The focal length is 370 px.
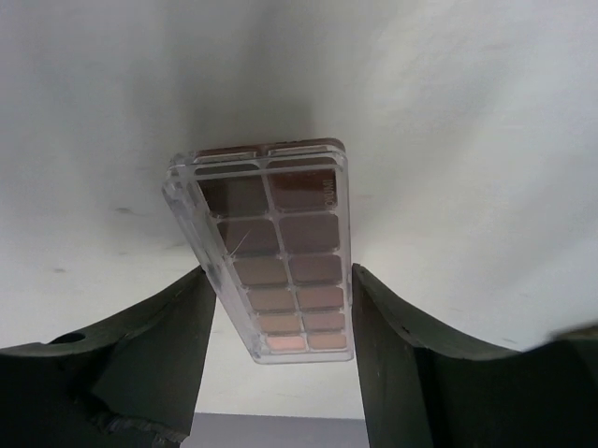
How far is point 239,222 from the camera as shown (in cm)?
12.3

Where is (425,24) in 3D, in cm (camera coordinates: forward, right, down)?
(9.5, 3.3, -5.2)

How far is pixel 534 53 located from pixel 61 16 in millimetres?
124

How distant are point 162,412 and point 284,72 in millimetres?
93

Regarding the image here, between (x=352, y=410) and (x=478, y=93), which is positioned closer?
(x=478, y=93)

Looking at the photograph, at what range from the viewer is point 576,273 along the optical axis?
7.68 inches

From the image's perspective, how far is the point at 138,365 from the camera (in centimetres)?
7.4

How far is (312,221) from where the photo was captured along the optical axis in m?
0.125

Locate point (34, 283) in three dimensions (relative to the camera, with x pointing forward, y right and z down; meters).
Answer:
(0.158, -0.116, 0.026)

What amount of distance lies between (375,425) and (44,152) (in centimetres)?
12.5

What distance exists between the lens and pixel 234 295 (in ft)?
0.502

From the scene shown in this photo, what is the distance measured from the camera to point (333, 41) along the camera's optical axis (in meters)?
0.096

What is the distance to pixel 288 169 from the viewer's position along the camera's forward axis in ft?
0.363

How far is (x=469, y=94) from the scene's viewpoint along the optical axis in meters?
0.111

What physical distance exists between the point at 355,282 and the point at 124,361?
0.270 ft

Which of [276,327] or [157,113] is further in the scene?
[276,327]

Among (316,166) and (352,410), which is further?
(352,410)

